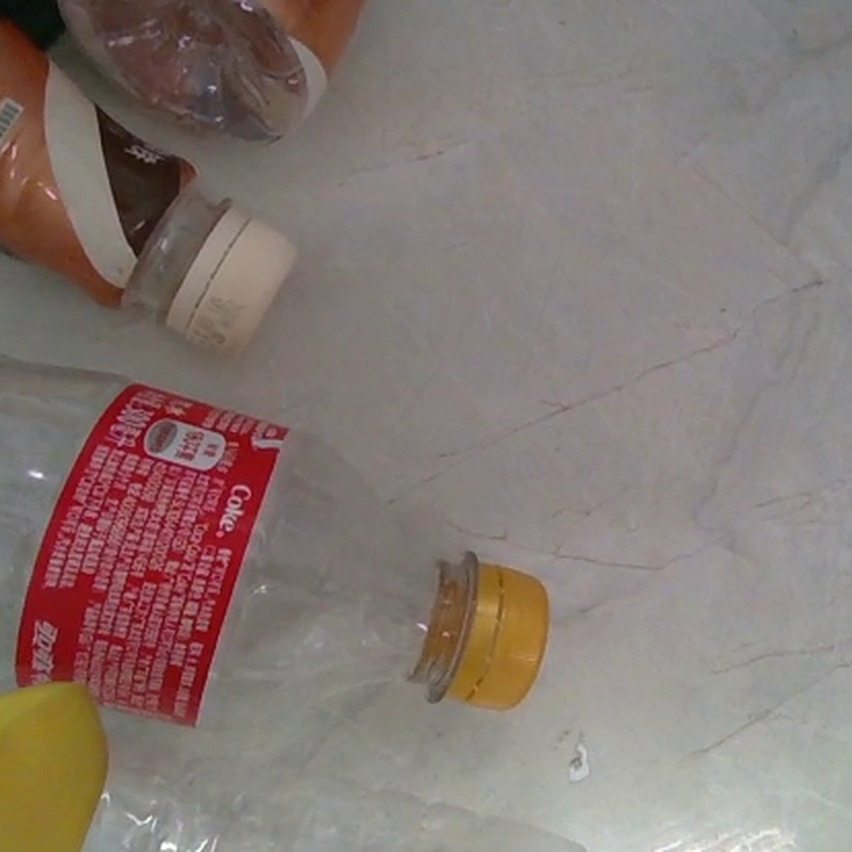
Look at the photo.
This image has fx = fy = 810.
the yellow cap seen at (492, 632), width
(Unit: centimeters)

1.6 centimeters

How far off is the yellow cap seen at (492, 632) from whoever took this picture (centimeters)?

16.2 centimeters

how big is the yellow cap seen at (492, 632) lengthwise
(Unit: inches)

1.1 inches

